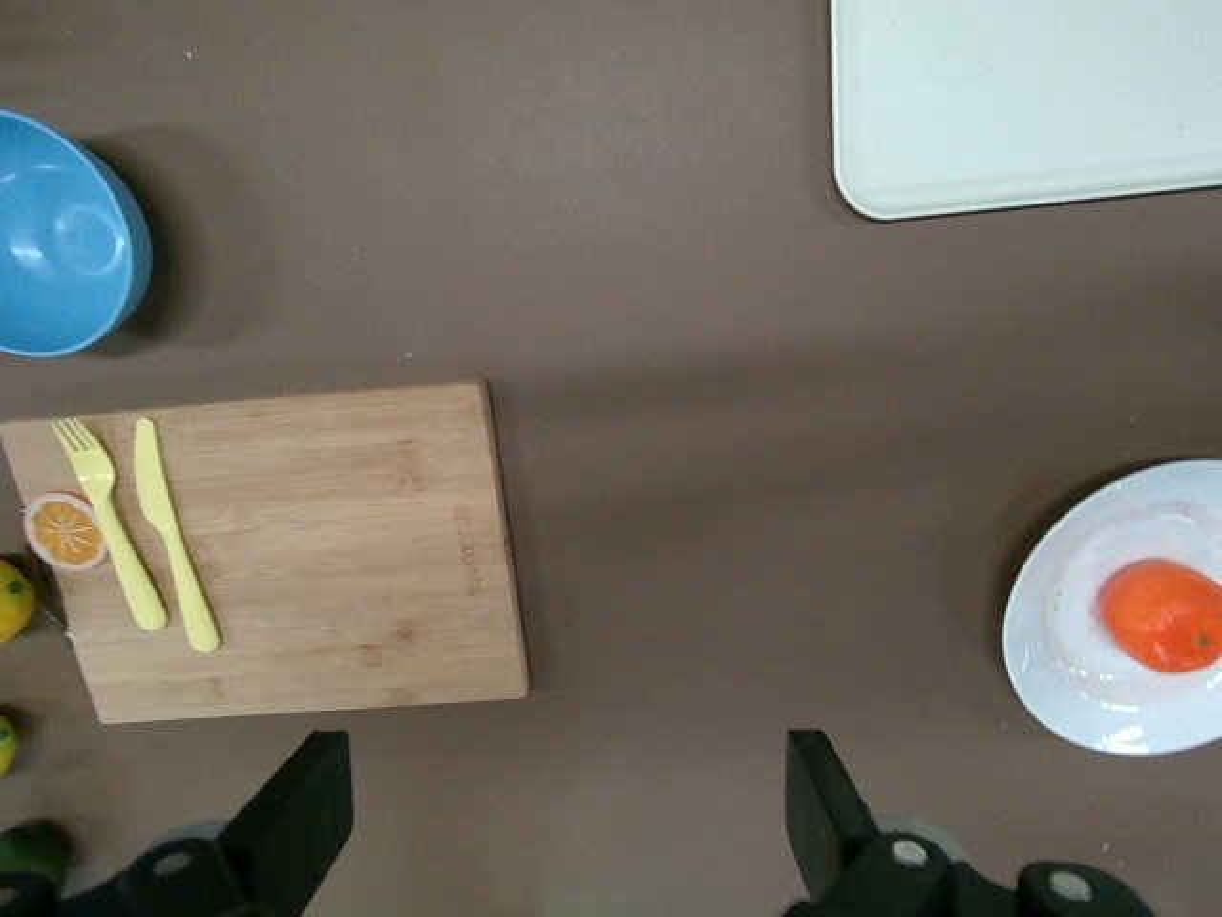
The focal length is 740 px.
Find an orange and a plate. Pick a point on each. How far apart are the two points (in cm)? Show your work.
Orange: at (62, 524), depth ≈ 51.0 cm
Plate: at (1075, 679), depth ≈ 54.1 cm
Gap in the image plane ≈ 73.3 cm
Depth gap = 54.1 − 51.0 = 3.1 cm
Distance = √(gap in the image plane² + depth gap²) = √(73.3² + 3.1²) = 73.4 cm
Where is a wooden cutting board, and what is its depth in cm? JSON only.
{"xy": [340, 516], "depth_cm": 51.2}
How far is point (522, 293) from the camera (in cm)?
47.6
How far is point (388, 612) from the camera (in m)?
0.53
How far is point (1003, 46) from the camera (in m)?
0.43
